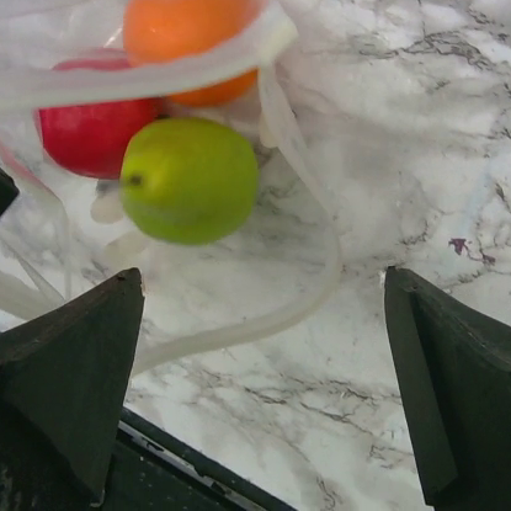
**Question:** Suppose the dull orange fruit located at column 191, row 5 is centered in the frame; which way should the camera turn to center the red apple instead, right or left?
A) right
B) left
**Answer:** B

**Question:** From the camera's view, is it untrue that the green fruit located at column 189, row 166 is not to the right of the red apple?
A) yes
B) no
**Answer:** A

